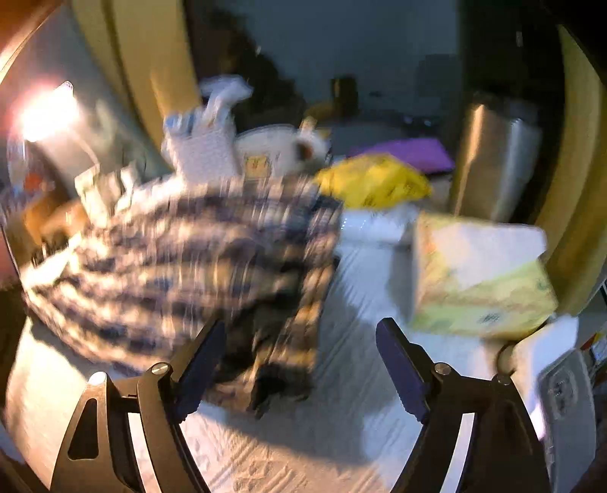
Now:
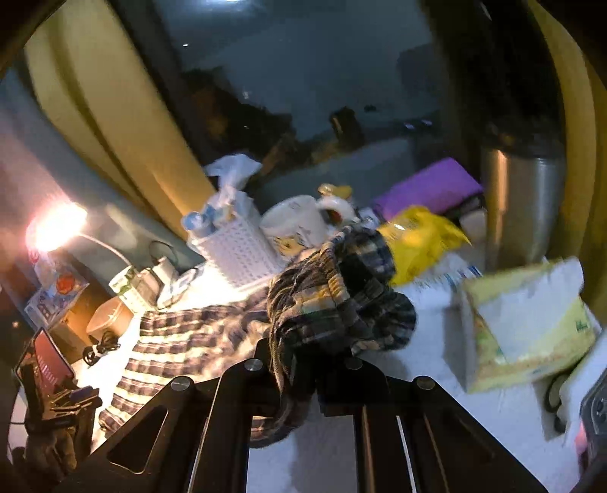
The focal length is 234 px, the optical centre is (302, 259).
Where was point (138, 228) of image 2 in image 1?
[119, 130]
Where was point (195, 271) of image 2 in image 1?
[159, 180]
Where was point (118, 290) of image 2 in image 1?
[80, 191]
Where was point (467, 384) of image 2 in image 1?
[410, 316]
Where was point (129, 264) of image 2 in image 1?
[99, 167]
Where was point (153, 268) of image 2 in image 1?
[120, 172]
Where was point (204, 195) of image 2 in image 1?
[191, 106]
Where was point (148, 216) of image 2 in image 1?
[131, 118]
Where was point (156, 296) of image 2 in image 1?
[114, 203]
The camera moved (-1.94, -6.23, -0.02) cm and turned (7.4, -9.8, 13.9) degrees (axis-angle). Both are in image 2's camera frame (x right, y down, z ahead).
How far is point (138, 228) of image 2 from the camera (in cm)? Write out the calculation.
In image 1: (119, 130)
Lens distortion: too large to triangulate
Estimated depth ≈ 37.4 cm
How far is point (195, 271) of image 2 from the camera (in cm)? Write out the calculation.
In image 1: (159, 180)
Lens distortion: too large to triangulate
Estimated depth ≈ 46.5 cm
